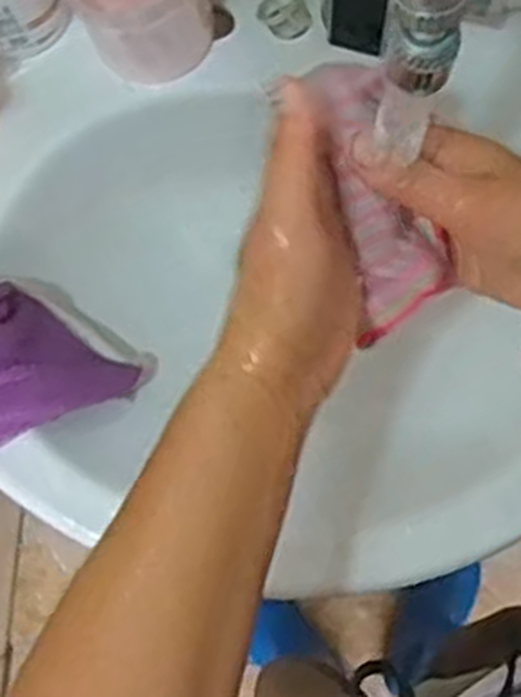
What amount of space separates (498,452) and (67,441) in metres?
0.282

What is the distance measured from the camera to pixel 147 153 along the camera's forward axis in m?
0.720

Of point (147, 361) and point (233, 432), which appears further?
point (147, 361)

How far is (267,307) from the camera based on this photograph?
397 millimetres

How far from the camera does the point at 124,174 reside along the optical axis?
0.716 meters

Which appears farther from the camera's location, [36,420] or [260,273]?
[36,420]

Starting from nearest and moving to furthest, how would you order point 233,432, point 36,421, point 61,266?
1. point 233,432
2. point 36,421
3. point 61,266

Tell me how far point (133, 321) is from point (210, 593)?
1.258 ft

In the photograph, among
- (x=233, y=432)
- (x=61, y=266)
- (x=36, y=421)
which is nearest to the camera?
(x=233, y=432)

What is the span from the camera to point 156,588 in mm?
372

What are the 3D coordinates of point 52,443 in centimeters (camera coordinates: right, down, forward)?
(-13.2, 6.0, 63.9)

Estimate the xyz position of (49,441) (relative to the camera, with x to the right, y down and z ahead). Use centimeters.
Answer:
(-13.4, 5.8, 63.8)

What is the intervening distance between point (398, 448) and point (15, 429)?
255 mm

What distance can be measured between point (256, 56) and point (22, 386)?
0.266 metres

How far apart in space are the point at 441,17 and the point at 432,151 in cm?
14.4

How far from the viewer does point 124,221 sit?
0.726 metres

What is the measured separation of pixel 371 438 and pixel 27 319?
0.247 metres

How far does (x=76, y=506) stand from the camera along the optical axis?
640 millimetres

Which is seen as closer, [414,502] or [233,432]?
[233,432]

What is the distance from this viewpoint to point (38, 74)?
66.2cm

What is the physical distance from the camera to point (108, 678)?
1.170ft

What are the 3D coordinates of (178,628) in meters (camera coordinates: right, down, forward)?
(-0.030, 0.101, 0.370)

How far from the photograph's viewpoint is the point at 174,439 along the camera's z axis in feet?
1.287
